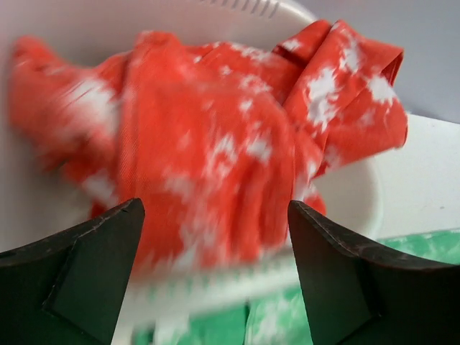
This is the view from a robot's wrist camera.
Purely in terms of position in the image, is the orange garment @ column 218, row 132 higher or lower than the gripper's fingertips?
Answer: Higher
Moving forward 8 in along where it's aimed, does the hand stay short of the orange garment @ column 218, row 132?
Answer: No
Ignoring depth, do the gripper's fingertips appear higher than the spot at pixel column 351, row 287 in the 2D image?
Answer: Yes
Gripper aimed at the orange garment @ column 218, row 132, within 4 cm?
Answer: Yes
